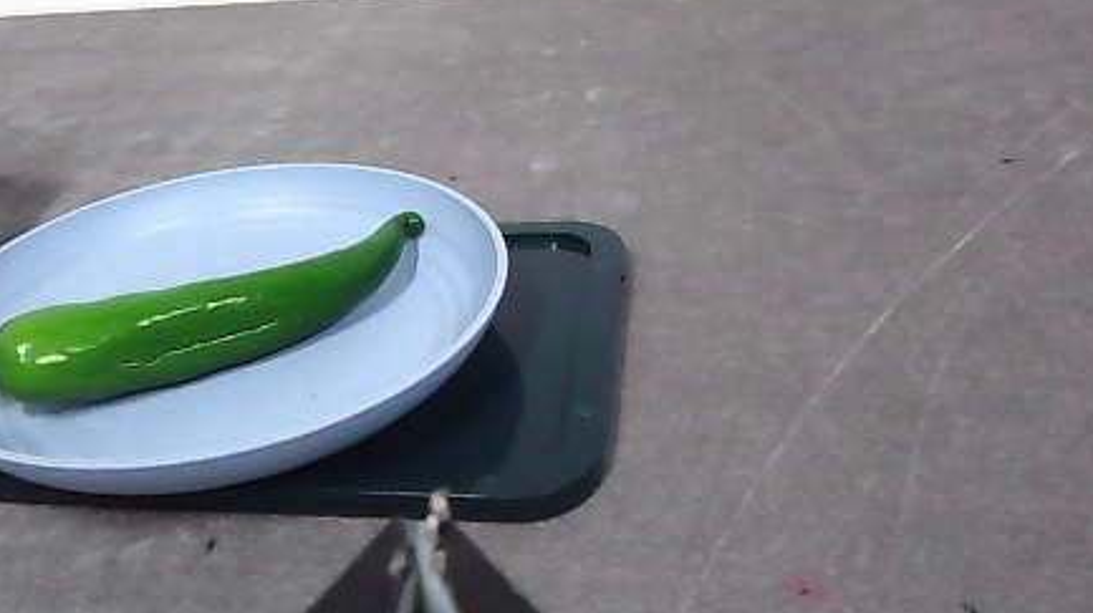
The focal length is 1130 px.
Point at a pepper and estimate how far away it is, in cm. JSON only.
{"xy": [185, 326], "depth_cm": 36.6}
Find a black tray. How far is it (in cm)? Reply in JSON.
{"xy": [564, 384], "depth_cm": 35.7}
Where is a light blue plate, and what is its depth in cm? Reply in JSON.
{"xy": [427, 321], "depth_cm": 39.0}
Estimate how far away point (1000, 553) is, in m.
0.280
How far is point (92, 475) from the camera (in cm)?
30.4
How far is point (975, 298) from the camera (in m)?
0.371
